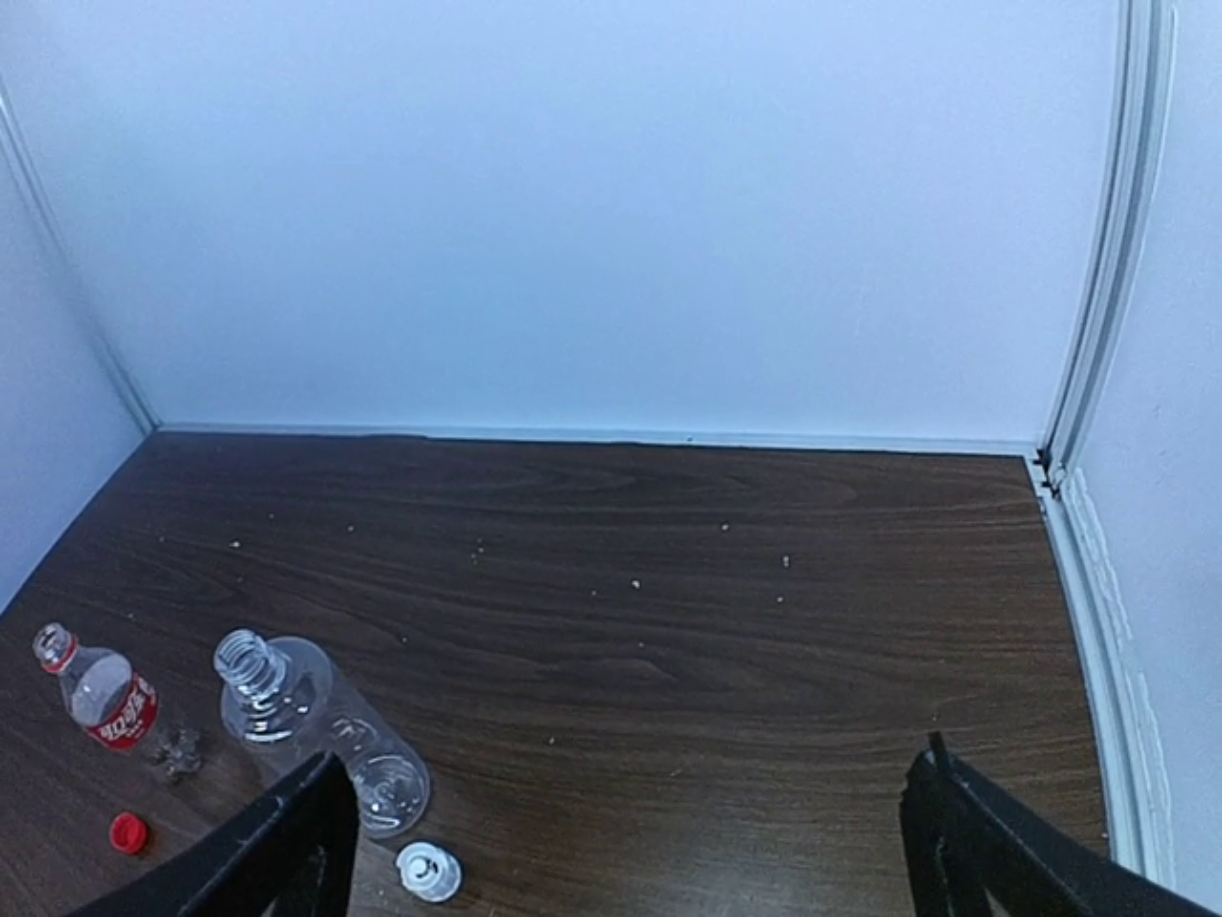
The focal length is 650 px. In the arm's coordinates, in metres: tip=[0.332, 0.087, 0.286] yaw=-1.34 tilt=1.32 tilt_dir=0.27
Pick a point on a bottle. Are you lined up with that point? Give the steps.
Bottle: pixel (291, 705)
Spot straight below the gripper: below the image
Error right in the image ~ -0.179 m
Error up in the image ~ 0.095 m
Image right, in the arm's axes = (cos(yaw), sin(yaw)) = (cos(-1.34), sin(-1.34)) = (0.229, -0.973)
Image up, in the arm's axes = (-sin(yaw), cos(yaw)) = (0.973, 0.229)
Move = error right * image right + error up * image up = -0.179 * (0.229, -0.973) + 0.095 * (0.973, 0.229) = (0.051, 0.196) m
Target = tip + move = (0.332, 0.087) + (0.051, 0.196) = (0.383, 0.283) m
Distance to move = sqrt(0.051**2 + 0.196**2) = 0.203 m
Lined up (within 0.02 m)? 0.203 >= 0.02, so no
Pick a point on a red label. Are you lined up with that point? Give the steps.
Red label: pixel (134, 717)
Spot straight below the gripper: below the image
Error right in the image ~ -0.365 m
Error up in the image ~ 0.111 m
Image right, in the arm's axes = (cos(yaw), sin(yaw)) = (cos(-1.34), sin(-1.34)) = (0.229, -0.973)
Image up, in the arm's axes = (-sin(yaw), cos(yaw)) = (0.973, 0.229)
Move = error right * image right + error up * image up = -0.365 * (0.229, -0.973) + 0.111 * (0.973, 0.229) = (0.024, 0.381) m
Target = tip + move = (0.332, 0.087) + (0.024, 0.381) = (0.356, 0.468) m
Distance to move = sqrt(0.024**2 + 0.381**2) = 0.382 m
Lined up (within 0.02 m)? 0.382 >= 0.02, so no
